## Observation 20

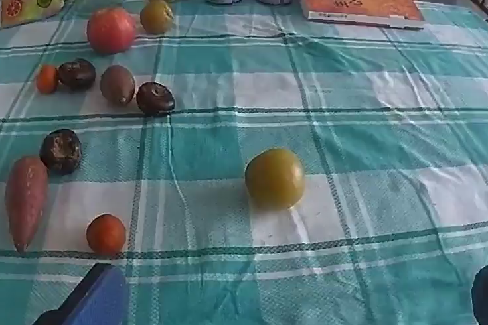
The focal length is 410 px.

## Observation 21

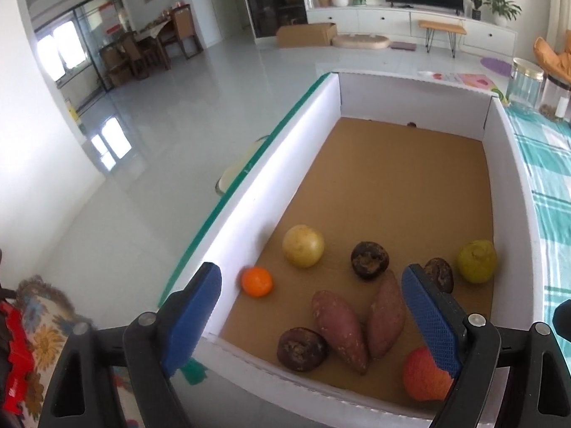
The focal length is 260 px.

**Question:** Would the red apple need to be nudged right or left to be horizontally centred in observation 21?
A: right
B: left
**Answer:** B

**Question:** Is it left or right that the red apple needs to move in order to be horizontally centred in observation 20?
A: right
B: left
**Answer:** A

